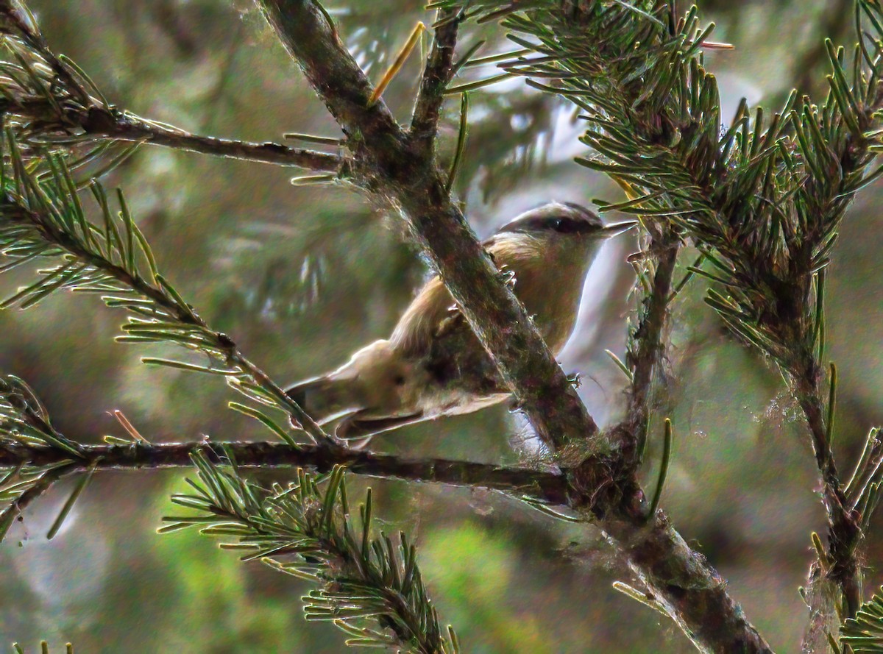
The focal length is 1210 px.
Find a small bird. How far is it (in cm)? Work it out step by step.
Pixel: (445, 337)
Endpoints: (318, 422), (633, 221)
Apparent size = √((633 − 318)² + (422 − 221)²) = 374 px
Real size ≈ 10.0 cm
Distance = focal length × real size / apparent size = 1210 × 10.0 / 374 = 32.4 cm
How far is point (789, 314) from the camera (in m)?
0.197
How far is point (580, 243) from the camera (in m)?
0.349
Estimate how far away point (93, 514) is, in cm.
37.6
